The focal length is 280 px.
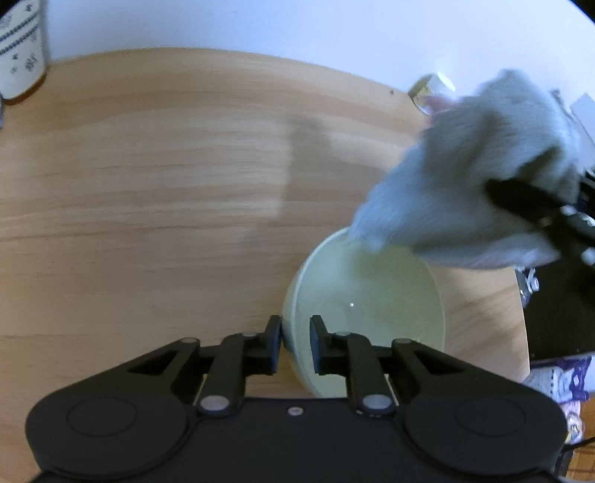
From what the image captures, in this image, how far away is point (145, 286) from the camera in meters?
0.171

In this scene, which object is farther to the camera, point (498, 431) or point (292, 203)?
point (292, 203)

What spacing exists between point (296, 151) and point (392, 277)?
0.501 ft

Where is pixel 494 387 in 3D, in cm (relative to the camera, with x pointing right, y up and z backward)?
(5.4, -3.6, -5.4)

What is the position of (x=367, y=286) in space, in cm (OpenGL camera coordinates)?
(4.8, -2.1, -18.2)

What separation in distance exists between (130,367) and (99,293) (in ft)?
0.407

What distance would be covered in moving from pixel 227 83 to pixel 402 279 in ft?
0.868

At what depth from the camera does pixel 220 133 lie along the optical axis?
0.230 meters

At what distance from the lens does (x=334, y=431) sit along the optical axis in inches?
1.97

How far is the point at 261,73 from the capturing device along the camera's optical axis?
0.907 ft

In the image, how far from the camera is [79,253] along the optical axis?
156 mm

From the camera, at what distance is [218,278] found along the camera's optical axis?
0.634ft

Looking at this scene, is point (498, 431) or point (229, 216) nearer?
point (498, 431)

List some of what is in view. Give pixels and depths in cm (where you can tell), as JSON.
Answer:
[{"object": "pale green bowl", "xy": [372, 297], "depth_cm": 18.4}, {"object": "cloth", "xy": [476, 178]}, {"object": "patterned white mug", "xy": [19, 56]}]

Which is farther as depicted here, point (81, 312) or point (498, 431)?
point (81, 312)

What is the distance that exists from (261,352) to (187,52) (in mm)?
344

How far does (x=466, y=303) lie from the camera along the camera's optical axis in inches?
10.64

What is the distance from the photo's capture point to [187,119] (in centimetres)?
22.3
